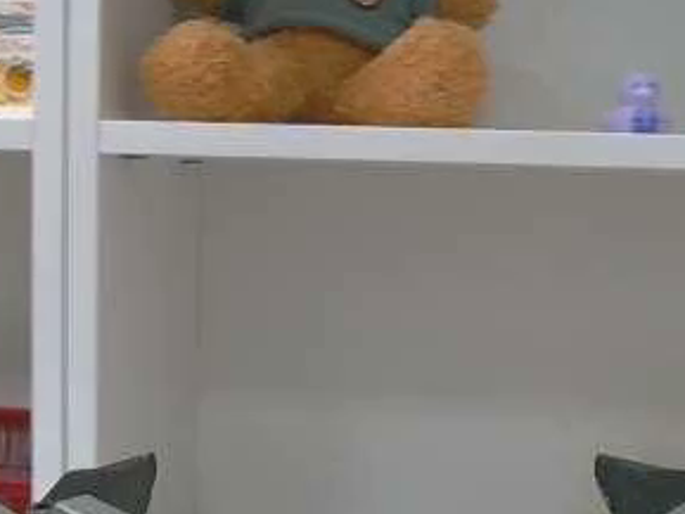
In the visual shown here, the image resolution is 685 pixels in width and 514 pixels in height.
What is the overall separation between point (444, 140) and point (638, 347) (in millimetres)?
325

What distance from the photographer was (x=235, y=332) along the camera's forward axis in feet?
2.493

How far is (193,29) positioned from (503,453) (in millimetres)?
424

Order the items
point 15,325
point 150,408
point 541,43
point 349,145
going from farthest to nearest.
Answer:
point 15,325 > point 541,43 > point 150,408 > point 349,145

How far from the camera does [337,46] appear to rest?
1.978 ft

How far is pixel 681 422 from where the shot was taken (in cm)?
73.2

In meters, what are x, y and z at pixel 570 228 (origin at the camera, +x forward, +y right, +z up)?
(0.728, 0.178, 0.022)

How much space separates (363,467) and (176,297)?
0.695 ft

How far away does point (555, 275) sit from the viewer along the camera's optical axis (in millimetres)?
732

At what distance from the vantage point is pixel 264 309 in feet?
2.481

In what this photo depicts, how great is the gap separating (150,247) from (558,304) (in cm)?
32.3

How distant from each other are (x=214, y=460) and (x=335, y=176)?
0.256 m

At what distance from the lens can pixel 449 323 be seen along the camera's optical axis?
74.3 centimetres

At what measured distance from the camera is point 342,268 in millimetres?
748

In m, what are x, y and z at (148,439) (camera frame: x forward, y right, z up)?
(0.624, -0.131, -0.123)

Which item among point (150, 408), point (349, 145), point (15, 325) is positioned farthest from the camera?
point (15, 325)

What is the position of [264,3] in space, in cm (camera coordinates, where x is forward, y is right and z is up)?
(61.8, -5.2, 16.9)

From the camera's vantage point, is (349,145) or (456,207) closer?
(349,145)

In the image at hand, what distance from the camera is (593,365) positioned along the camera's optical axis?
2.411ft

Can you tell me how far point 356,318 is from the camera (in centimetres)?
75.0

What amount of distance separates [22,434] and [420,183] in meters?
0.389

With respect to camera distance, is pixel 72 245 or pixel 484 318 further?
pixel 484 318
